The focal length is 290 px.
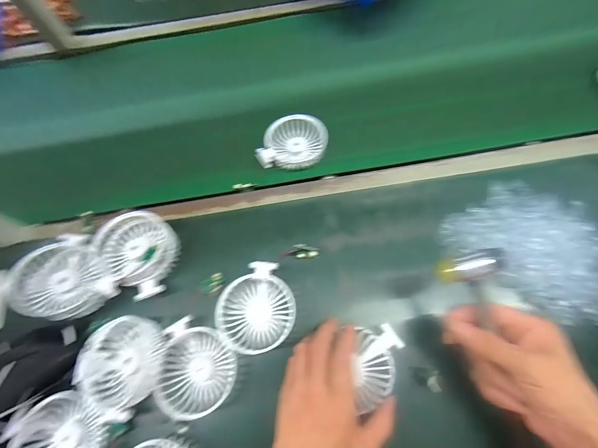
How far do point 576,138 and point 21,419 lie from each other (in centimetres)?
82.6

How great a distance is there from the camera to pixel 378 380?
11.94 inches

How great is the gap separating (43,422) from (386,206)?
19.18 inches

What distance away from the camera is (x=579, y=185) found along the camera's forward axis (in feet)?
1.285

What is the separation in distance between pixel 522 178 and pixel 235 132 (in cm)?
61.1

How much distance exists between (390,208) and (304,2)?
0.494m

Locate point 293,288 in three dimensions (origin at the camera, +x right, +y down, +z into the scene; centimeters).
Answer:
(-0.8, 8.5, 38.1)

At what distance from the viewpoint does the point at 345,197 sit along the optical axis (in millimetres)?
417

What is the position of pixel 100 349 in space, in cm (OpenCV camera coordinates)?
(-21.9, 13.9, 31.9)

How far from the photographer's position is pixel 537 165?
40.1 centimetres

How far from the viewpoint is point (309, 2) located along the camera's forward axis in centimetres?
60.0

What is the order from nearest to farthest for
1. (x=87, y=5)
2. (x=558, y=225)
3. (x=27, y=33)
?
1. (x=558, y=225)
2. (x=27, y=33)
3. (x=87, y=5)

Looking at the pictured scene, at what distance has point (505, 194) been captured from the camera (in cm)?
40.2

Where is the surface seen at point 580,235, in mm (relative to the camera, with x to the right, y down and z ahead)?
(359, 15, 369)

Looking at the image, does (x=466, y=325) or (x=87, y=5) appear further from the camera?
(x=87, y=5)

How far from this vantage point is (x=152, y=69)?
2.258 feet

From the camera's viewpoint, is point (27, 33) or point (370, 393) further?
point (27, 33)

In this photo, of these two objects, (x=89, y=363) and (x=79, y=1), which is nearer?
(x=89, y=363)

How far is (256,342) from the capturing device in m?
0.355

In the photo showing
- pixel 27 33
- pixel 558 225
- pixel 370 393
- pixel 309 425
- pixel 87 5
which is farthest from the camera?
pixel 87 5

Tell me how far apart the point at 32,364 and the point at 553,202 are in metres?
0.663

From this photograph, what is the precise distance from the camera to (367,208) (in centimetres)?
41.1

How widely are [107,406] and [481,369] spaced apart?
1.251 ft
